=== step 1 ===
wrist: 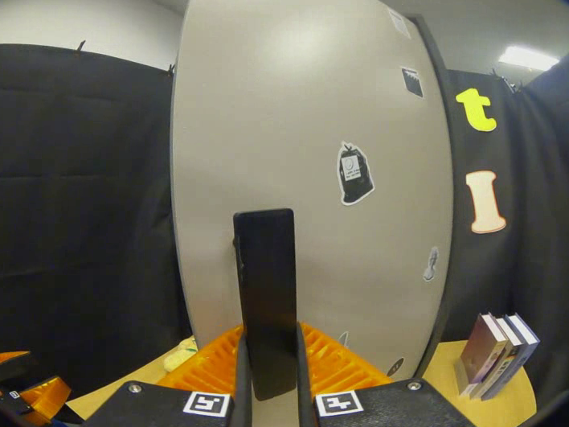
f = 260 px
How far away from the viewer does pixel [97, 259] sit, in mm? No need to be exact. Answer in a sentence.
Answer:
I'd say 354 millimetres.
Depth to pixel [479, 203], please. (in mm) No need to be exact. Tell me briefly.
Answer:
Looks like 295 millimetres.
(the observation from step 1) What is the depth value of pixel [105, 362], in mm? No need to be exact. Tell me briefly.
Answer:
Approximately 333 millimetres.
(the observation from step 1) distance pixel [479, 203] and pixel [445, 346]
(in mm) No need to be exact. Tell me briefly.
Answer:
Estimated: 226 millimetres.
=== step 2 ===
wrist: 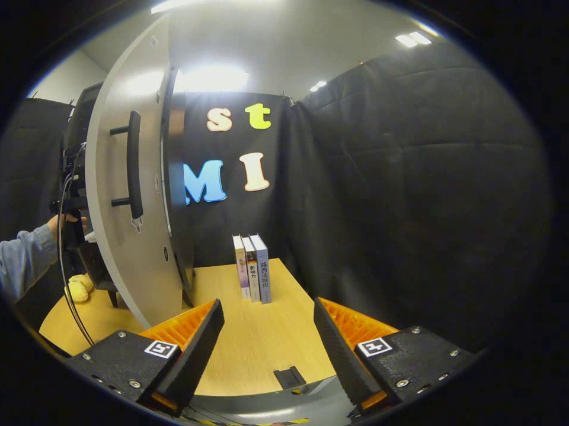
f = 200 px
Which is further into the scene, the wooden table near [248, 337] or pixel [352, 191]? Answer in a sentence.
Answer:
Pixel [352, 191] is further away.
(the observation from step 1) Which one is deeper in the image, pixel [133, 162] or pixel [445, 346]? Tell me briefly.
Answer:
pixel [133, 162]
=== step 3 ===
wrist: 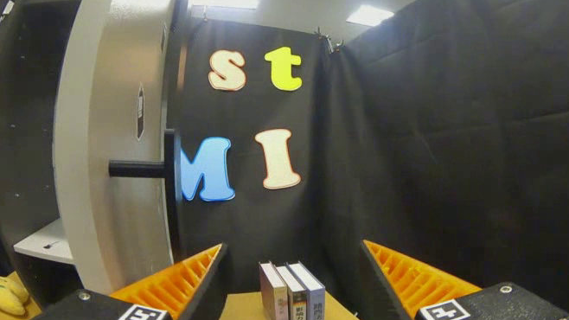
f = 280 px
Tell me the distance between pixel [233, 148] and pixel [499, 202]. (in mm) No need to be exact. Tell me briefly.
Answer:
About 345 millimetres apart.
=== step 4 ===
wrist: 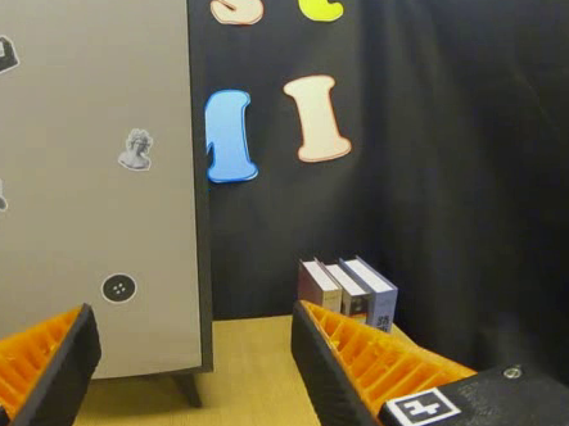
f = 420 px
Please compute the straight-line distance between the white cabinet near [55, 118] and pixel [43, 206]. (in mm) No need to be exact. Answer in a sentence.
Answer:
My estimate is 39 millimetres.
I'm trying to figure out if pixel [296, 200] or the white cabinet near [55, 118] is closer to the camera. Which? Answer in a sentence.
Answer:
I'd say the white cabinet near [55, 118].
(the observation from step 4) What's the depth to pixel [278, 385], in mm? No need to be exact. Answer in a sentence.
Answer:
It's roughly 254 millimetres from the lens.
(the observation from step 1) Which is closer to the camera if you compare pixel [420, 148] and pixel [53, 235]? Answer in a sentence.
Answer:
I'd say pixel [420, 148].
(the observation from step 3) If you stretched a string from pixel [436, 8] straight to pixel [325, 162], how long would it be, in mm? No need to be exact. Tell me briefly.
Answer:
Just about 291 millimetres.
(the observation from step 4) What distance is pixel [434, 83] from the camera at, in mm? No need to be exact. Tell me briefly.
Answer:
Approximately 371 millimetres.
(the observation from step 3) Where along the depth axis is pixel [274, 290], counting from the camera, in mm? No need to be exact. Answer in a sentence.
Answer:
The depth is 182 millimetres.
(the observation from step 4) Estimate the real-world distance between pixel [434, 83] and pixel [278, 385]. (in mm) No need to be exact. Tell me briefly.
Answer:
Somewhere around 328 millimetres.
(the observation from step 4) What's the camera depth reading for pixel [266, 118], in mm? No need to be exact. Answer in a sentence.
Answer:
It's about 408 millimetres away.
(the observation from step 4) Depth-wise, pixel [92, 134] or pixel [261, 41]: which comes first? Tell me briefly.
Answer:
pixel [92, 134]
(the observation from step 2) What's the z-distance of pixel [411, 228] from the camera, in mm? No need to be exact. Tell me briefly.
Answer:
Close to 203 millimetres.
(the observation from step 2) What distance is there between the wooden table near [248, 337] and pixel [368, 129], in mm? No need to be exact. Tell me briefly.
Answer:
Roughly 344 millimetres.
